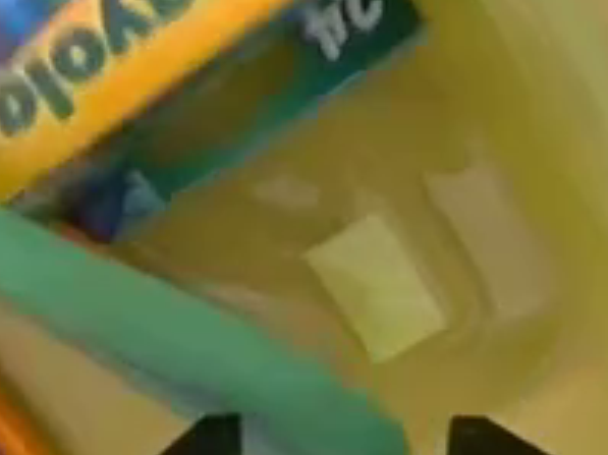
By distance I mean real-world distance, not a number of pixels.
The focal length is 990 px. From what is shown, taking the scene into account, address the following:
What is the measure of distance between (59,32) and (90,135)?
0.014 meters

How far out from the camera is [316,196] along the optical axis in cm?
17.1

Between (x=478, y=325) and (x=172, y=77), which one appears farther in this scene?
(x=478, y=325)

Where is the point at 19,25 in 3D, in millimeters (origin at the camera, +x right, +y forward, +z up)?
(-38, 134, 27)

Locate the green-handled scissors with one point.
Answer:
[93,309]

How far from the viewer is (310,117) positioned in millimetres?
166

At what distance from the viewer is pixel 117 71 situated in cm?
13.4

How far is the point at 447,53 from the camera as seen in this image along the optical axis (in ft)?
0.538

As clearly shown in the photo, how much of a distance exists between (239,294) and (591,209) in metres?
0.063

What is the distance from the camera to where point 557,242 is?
173 millimetres

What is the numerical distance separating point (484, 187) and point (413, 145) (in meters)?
0.014

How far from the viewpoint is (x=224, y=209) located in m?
0.172

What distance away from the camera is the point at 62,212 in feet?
0.546

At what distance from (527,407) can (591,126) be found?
0.172ft

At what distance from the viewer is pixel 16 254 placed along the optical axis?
123 millimetres

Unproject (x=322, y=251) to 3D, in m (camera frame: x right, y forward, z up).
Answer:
(0.003, 0.174, -0.004)
